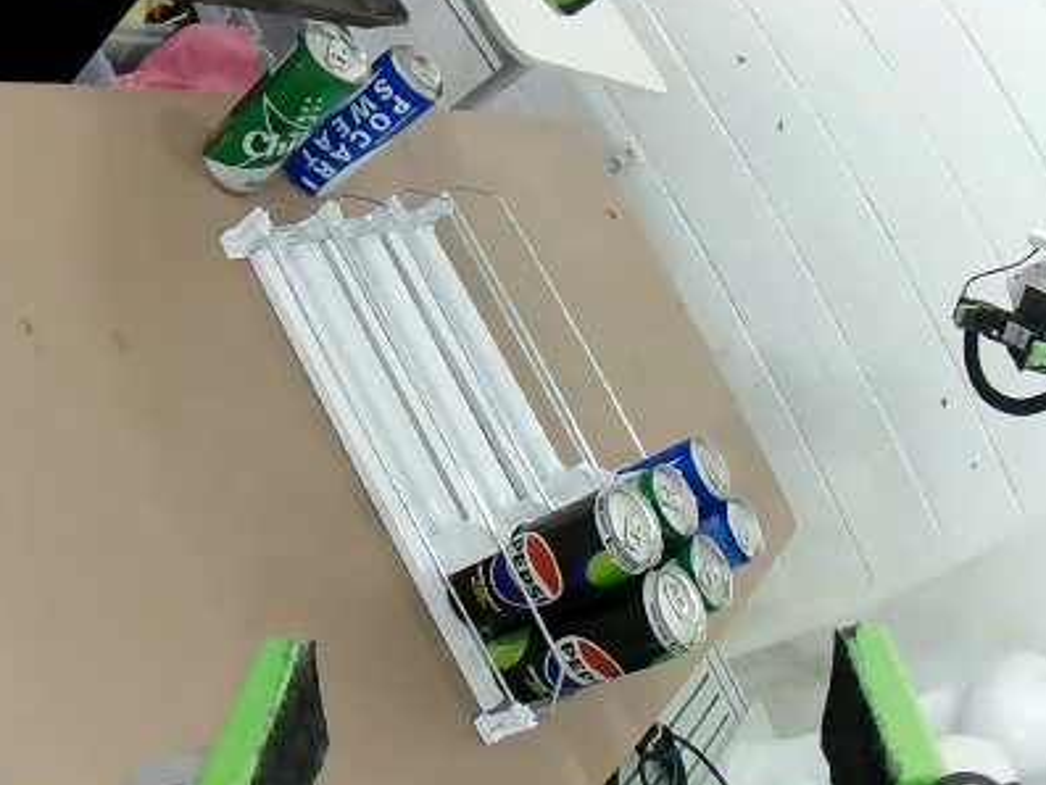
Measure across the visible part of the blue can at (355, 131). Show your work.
Real span ≈ 13.5 cm
Opposite edges: (299, 188), (425, 61)
Span in pixels = √((425 - 299)² + (188 - 61)²) = 179 px
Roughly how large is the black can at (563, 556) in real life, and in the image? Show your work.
Real span ≈ 13.4 cm
Opposite edges: (463, 602), (655, 515)
Span in pixels = √((655 - 463)² + (602 - 515)²) = 211 px
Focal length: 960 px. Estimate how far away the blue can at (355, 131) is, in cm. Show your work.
Depth = focal length · real span / span in pixels = 960 · 13.5 / 179 = 72.4 cm
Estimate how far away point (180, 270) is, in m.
0.589
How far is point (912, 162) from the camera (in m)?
1.743
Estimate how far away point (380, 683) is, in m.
0.549
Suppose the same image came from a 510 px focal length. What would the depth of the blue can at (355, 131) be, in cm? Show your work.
Depth = focal length · real span / span in pixels = 510 · 13.5 / 179 = 38.5 cm
